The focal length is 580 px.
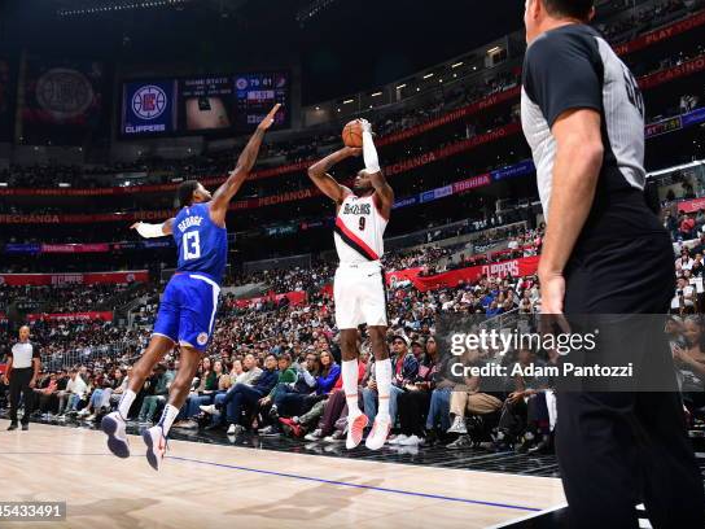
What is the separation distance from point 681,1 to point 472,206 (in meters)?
13.9

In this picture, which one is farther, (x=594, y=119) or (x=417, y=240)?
(x=417, y=240)

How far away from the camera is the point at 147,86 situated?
45.0 meters

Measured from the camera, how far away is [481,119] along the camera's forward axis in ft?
108

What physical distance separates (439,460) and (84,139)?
48.1 m

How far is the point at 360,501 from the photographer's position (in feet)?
10.6

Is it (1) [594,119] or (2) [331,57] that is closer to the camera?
(1) [594,119]

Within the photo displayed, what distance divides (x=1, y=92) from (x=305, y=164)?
2379 cm

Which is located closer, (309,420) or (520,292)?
(309,420)

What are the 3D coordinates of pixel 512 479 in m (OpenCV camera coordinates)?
(1.07, 1.44, 3.88)

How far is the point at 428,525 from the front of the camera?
8.58 ft

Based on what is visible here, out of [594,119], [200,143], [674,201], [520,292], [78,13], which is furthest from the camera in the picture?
[200,143]

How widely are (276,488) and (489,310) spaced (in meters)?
11.2

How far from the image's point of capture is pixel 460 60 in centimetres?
3758

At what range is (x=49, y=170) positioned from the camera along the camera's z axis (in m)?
43.5

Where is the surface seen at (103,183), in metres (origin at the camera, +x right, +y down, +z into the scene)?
(-18.45, -5.99, 43.38)

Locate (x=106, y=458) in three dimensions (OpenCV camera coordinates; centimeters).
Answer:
(-225, 177, 537)

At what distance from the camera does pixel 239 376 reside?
9516 mm

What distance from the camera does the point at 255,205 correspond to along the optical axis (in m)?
39.5

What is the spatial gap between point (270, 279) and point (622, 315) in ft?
112

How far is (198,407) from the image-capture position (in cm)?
958

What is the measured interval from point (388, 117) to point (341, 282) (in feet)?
116

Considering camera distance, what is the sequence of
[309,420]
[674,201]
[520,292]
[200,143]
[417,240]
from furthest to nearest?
1. [200,143]
2. [417,240]
3. [674,201]
4. [520,292]
5. [309,420]
